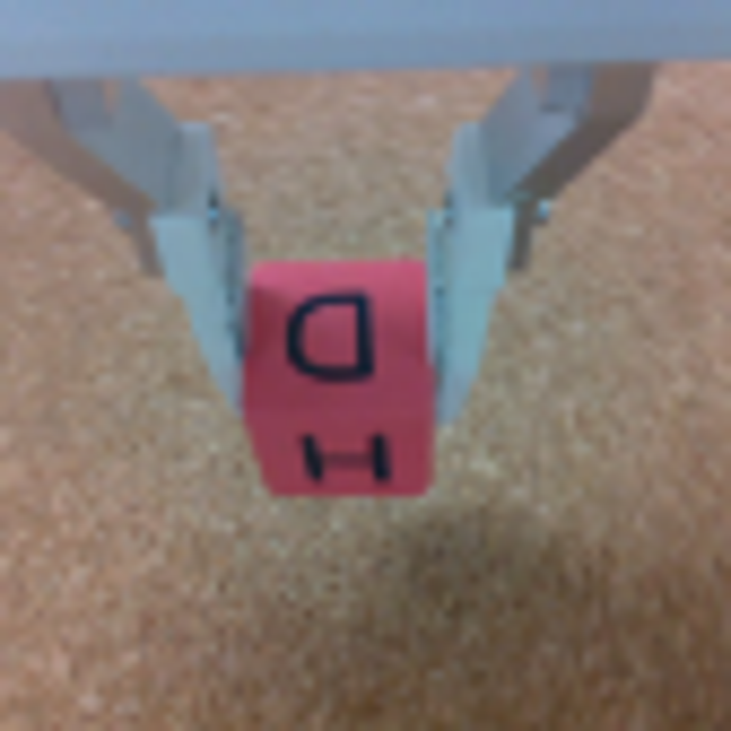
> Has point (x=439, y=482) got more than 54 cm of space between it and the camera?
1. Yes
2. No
2. No
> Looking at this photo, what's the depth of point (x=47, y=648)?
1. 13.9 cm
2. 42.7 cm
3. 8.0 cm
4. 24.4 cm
4. 24.4 cm
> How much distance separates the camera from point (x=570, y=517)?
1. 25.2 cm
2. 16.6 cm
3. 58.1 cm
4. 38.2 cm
1. 25.2 cm
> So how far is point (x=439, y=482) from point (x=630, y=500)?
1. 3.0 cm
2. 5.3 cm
2. 5.3 cm
